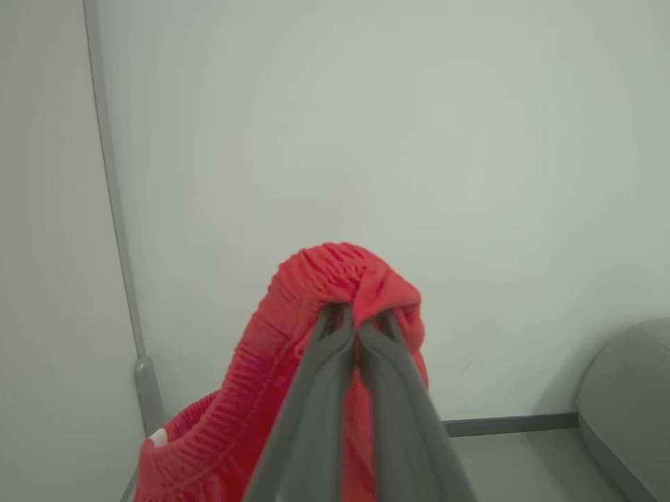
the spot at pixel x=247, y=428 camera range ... 11 centimeters
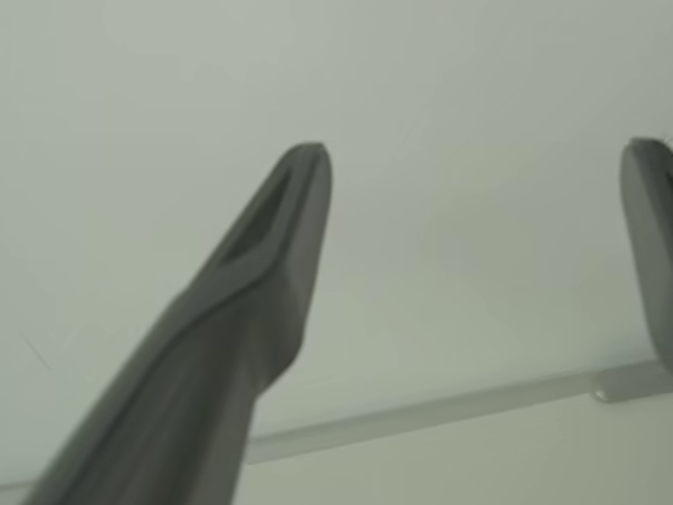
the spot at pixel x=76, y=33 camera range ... 58 centimeters
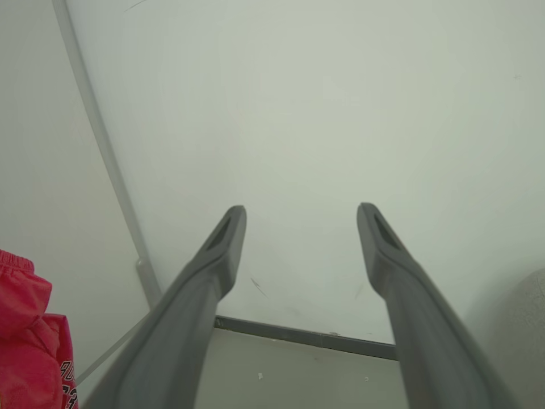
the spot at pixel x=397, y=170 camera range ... 47 centimeters
